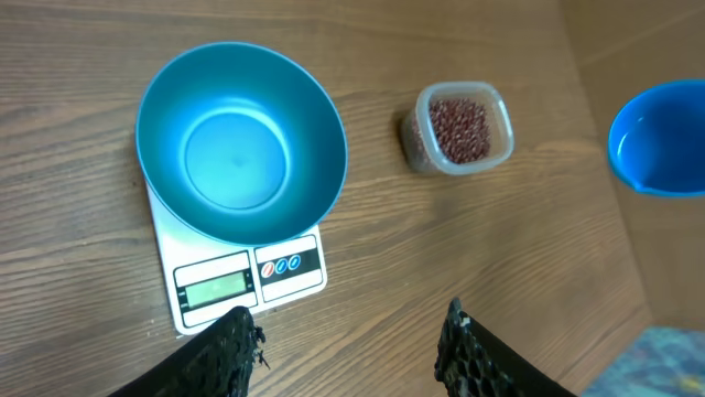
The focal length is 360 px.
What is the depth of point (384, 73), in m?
0.502
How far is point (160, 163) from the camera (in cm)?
27.6
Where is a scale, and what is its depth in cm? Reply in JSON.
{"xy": [224, 276], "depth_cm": 33.2}
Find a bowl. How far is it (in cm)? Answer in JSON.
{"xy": [240, 132], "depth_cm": 34.0}
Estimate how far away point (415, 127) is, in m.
0.458
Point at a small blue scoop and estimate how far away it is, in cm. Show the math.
Pixel: (657, 131)
Edges: (655, 87), (655, 194)
Span in the image = 194 − 87 = 107 px
Physical span ≈ 8.3 cm
Depth = focal length × physical span ÷ span in the image = 360 × 8.3 ÷ 107 = 27.9 cm
